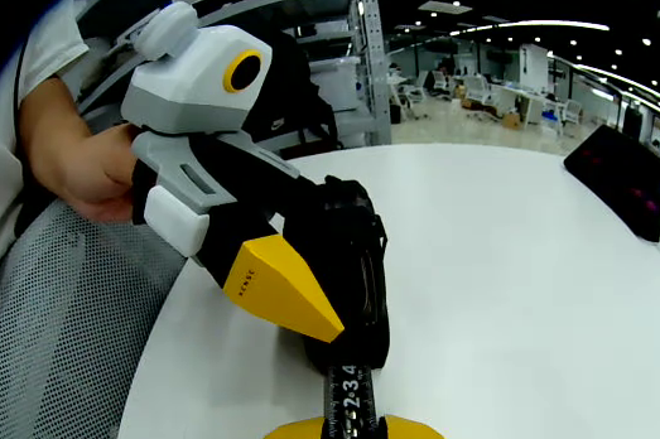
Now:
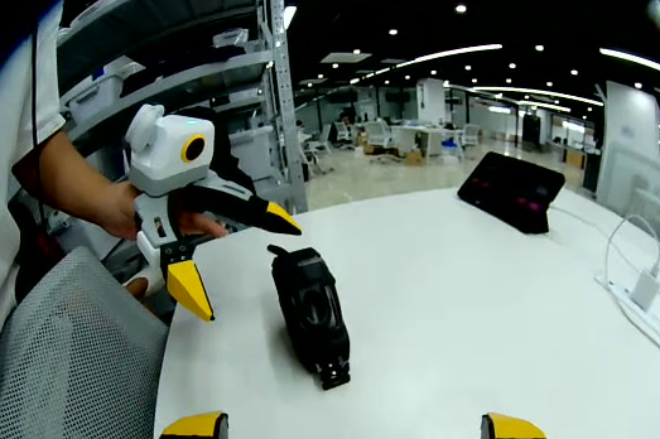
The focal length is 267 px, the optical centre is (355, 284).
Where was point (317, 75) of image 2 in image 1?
[414, 21]
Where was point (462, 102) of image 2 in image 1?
[565, 77]
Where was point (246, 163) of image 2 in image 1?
[328, 92]
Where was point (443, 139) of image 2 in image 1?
[543, 109]
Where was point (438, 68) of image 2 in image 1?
[542, 36]
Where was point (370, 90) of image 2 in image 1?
[471, 45]
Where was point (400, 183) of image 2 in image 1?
[495, 143]
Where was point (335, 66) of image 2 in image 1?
[433, 15]
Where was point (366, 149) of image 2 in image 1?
[463, 102]
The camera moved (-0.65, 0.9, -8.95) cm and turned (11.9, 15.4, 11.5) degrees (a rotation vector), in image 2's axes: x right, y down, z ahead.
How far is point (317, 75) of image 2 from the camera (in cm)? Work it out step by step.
Match in image 1: (414, 21)
Lens distortion: too large to triangulate
Depth ≈ 440.4 cm
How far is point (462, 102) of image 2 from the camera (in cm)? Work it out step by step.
Match in image 1: (565, 77)
Lens distortion: too large to triangulate
Depth ≈ 445.1 cm
